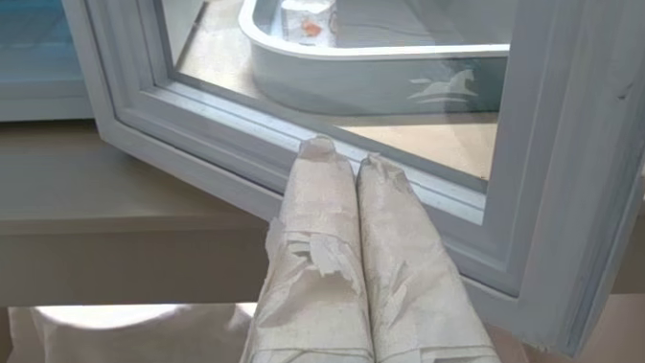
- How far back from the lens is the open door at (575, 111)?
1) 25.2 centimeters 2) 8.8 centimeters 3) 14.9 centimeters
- 1
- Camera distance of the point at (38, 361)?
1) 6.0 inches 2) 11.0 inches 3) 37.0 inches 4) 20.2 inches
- 3
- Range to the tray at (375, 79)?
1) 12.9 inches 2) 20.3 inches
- 2
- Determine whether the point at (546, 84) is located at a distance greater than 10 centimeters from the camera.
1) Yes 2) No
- 1
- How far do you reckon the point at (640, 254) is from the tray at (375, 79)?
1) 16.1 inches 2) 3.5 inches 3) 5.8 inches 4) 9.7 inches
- 4
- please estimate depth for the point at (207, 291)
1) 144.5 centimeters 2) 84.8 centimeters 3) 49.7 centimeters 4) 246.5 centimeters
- 3
